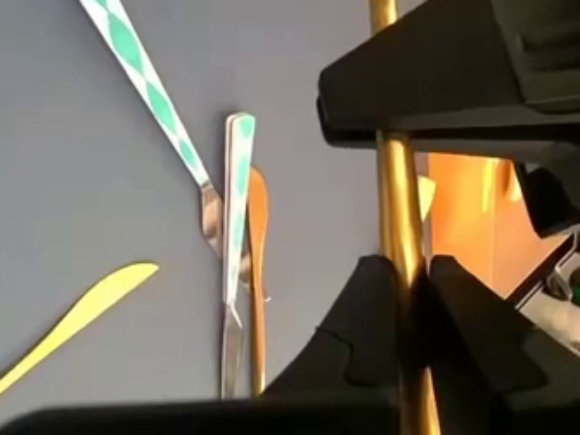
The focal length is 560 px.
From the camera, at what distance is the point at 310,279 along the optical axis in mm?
413

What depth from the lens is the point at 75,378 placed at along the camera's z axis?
319mm

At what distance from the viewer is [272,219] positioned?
365 mm

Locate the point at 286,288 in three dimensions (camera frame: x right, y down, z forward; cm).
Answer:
(-0.1, 4.9, 39.9)

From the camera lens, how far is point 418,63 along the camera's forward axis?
0.108 m

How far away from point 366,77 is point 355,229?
1.036ft

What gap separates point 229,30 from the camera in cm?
29.0

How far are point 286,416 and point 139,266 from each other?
0.949ft

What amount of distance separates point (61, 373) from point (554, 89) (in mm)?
291

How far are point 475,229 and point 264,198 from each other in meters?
0.201

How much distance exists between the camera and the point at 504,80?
0.103m

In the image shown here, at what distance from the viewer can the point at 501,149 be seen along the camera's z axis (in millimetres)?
119

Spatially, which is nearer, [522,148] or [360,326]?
[360,326]

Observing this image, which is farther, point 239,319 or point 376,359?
point 239,319

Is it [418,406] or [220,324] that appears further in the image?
[220,324]

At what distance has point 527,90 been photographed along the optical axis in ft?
0.333

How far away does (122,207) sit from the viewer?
0.965 ft

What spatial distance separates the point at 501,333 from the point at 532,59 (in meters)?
0.058

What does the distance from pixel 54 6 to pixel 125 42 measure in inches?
1.21

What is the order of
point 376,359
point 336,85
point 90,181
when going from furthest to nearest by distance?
point 90,181
point 336,85
point 376,359

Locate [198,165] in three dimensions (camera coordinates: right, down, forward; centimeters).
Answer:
(-4.8, -2.8, 30.7)

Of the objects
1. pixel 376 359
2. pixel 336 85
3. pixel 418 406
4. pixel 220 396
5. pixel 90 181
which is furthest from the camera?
pixel 220 396

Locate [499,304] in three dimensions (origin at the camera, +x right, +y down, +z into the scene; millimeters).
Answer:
(31, 13, 80)
